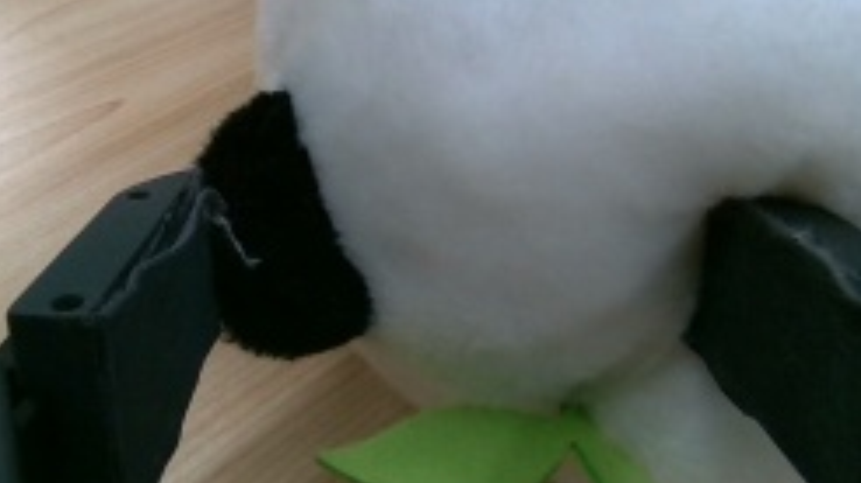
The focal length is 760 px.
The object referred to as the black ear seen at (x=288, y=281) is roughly 3.6 cm long.
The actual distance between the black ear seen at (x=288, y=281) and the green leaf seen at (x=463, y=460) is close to 3.8 cm.
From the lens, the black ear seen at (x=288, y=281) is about 10.3 cm away.
